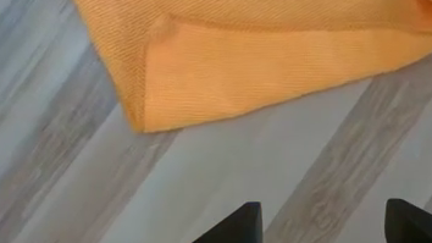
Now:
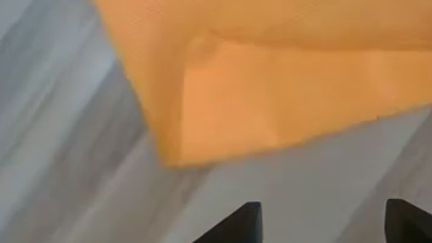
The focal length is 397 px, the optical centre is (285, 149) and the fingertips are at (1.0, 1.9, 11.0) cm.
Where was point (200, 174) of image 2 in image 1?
[168, 140]
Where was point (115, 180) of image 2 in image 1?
[91, 146]
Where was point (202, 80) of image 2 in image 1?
[166, 58]
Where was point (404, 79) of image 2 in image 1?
[343, 55]
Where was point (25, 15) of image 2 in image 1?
[10, 3]
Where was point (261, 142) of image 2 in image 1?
[220, 112]
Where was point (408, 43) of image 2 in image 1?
[344, 24]
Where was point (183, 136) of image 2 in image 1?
[150, 105]
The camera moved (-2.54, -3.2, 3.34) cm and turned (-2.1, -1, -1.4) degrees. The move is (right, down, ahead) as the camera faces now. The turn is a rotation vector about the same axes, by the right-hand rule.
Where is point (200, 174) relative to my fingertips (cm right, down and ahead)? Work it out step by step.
Same point in image 1: (168, 140)
Lens distortion: small
Corrected for the turn = (168, 140) rotated by (2.1, 1, 1.4) degrees = (176, 123)
Shift in y = 123 - 174 = -51 px
Pixels from centre = 123 - 149 = -26 px
Depth = (focal length · move down - pixels from centre · move ahead) / shift = (397 · (-3.2) - (-26) · 3.34) / (-51) = (-1270.4 - (-86.84)) / (-51) = -1183.56 / (-51) = 23.2 cm
Right of the camera = (x - centre x) · depth / focal length = (200 - 285) · 23.2 / 397 = -5.0 cm
Down from the camera = (y - centre y) · depth / focal length = (174 - 149) · 23.2 / 397 = 1.5 cm
Offset = (right, down, depth) - fingertips = (-5.0, 1.5, 23.2) - (1.0, 1.9, 11.0) = (-6.0, -0.4, 12.2) cm
If I closed now, would that point be between the fingertips? no
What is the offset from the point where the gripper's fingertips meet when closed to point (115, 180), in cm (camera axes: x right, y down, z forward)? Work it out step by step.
Same point in image 1: (91, 146)
Lens distortion: small
Corrected for the turn = (91, 146) rotated by (2.1, 1, 1.4) degrees = (100, 127)
Shift in y = 127 - 180 = -53 px
Pixels from centre = 127 - 149 = -22 px
Depth = (focal length · move down - pixels from centre · move ahead) / shift = (397 · (-3.2) - (-22) · 3.34) / (-53) = (-1270.4 - (-73.48)) / (-53) = -1196.92 / (-53) = 22.6 cm
Right of the camera = (x - centre x) · depth / focal length = (115 - 285) · 22.6 / 397 = -9.7 cm
Down from the camera = (y - centre y) · depth / focal length = (180 - 149) · 22.6 / 397 = 1.8 cm
Offset = (right, down, depth) - fingertips = (-9.7, 1.8, 22.6) - (1.0, 1.9, 11.0) = (-10.7, -0.1, 11.6) cm
If I closed now, would that point be between the fingertips? no
